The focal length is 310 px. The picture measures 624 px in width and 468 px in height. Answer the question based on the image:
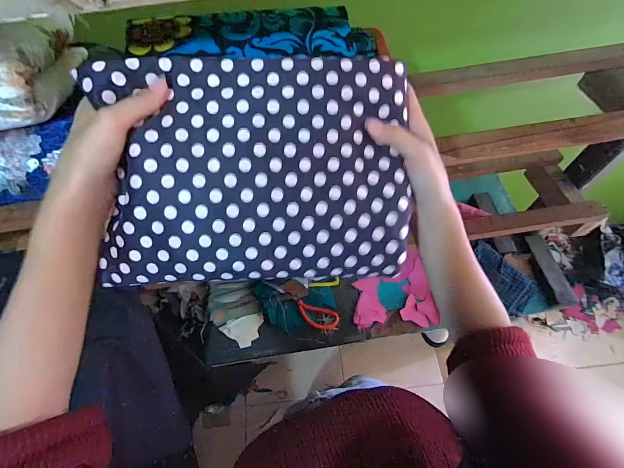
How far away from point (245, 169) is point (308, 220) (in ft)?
0.220

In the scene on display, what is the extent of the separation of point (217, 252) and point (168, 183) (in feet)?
0.223

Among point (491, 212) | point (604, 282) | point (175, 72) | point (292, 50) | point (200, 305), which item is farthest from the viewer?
point (604, 282)

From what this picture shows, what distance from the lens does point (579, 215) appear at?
651 millimetres

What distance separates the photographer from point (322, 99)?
25.9cm

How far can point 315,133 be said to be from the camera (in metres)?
0.262

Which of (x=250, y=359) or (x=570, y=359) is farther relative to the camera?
(x=570, y=359)

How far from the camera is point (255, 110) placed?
254 millimetres

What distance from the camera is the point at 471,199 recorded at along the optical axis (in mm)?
928

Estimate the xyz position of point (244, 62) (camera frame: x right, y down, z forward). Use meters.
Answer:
(-0.056, -0.141, 0.256)

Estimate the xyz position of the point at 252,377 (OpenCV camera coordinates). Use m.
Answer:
(-0.230, 0.559, 1.207)

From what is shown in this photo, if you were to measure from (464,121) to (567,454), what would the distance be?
1.307 m

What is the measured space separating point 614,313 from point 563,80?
1.123m

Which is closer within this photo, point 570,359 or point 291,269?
point 291,269

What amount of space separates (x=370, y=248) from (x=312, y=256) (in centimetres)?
5.2

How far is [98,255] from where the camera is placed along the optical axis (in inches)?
10.65

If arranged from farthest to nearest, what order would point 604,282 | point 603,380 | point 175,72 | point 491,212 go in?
1. point 604,282
2. point 603,380
3. point 491,212
4. point 175,72

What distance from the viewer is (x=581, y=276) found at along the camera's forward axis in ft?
4.167

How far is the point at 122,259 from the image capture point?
10.45 inches

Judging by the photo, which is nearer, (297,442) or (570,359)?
(297,442)

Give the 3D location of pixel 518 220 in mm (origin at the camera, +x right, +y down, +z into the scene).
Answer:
(536, -36, 808)

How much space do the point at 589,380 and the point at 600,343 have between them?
288 mm

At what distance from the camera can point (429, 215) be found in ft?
1.024
